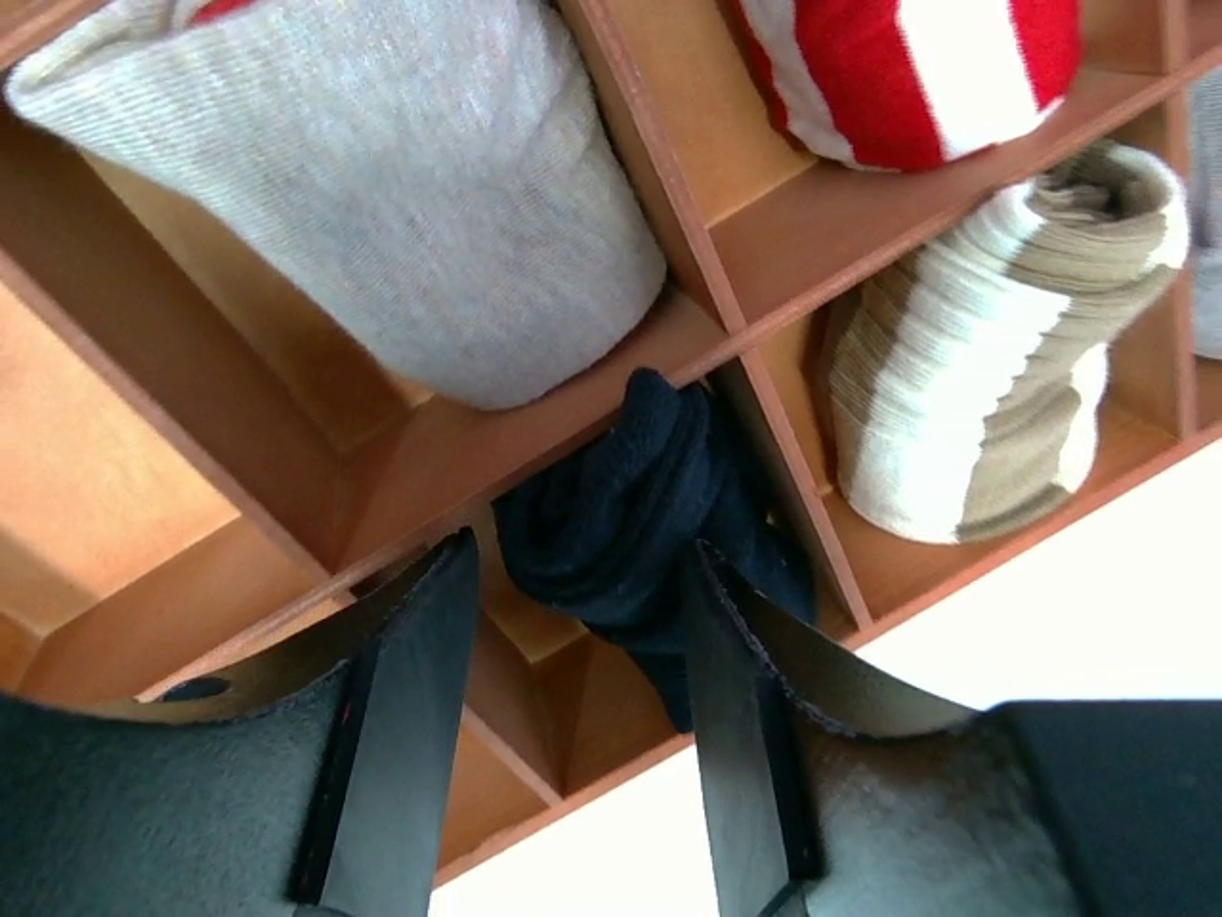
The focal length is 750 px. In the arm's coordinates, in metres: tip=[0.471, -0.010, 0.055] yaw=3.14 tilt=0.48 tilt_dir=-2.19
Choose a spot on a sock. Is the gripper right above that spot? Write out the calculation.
Sock: pixel (409, 153)
Spot straight below the gripper: (578, 552)
Offset right in the picture ≈ -0.025 m
Offset up in the picture ≈ 0.077 m
Picture right, in the arm's axes = (cos(yaw), sin(yaw)) = (cos(3.14), sin(3.14)) = (-1.000, 0.002)
Picture up, in the arm's axes = (-sin(yaw), cos(yaw)) = (-0.002, -1.000)
Move = offset right × picture right + offset up × picture up = -0.025 × (-1.000, 0.002) + 0.077 × (-0.002, -1.000) = (0.025, -0.077) m
New position = tip + move = (0.471, -0.010) + (0.025, -0.077) = (0.496, -0.087) m
Length of the move = √(0.025² + (-0.077)²) = 0.081 m
Lined up (within 0.02 m)? 0.081 ≥ 0.02, so no
